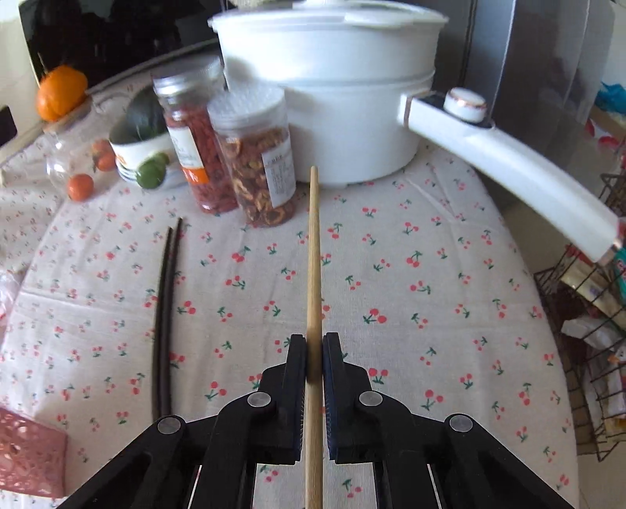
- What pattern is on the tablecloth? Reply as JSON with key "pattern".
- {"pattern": "small red cherries with green leaves"}
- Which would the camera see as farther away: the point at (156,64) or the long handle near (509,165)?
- The point at (156,64).
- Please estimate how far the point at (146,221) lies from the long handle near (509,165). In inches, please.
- 13.9 in.
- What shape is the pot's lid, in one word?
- Round
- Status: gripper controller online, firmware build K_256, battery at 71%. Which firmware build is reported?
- Build K_256
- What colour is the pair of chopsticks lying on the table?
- The chopsticks lying on the table are black.
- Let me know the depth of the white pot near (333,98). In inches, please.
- 7.9 in.
